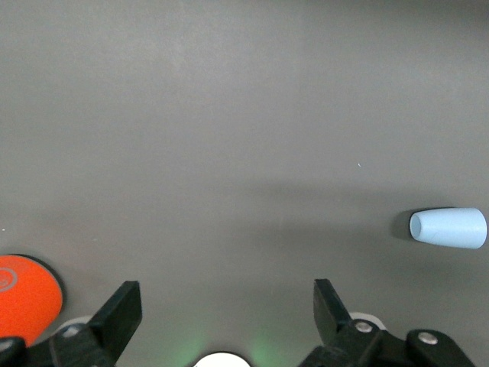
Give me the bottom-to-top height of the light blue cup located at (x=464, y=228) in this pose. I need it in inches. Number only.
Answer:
2.9
